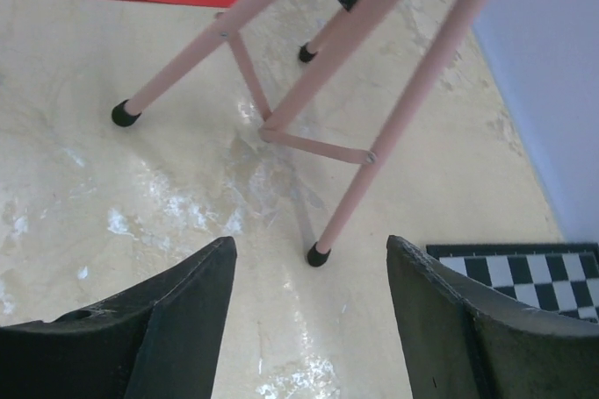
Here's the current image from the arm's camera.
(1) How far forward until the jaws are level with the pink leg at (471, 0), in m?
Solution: 0.130 m
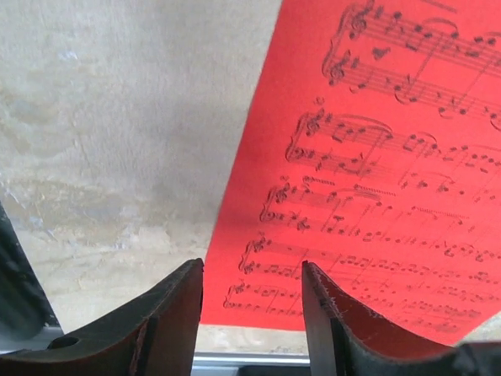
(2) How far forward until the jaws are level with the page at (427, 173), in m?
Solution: 0.032 m
